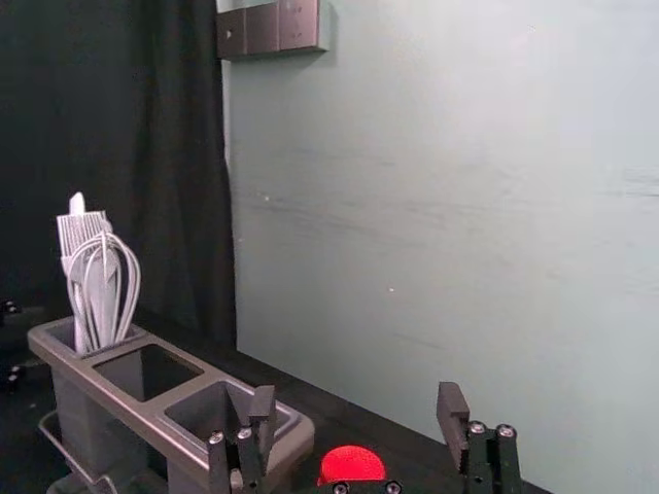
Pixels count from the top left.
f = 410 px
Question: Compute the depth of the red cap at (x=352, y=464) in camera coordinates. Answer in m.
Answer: The depth is 0.178 m.

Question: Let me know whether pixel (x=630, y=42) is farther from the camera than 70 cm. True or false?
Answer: False.

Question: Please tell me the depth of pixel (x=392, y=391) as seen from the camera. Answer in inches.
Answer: Estimated at 31.6 in.

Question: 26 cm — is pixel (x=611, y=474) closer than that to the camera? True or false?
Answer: False.

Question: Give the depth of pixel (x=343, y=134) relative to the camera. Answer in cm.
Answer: That's 75.6 cm.

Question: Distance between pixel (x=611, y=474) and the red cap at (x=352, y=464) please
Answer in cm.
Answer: 64.7 cm

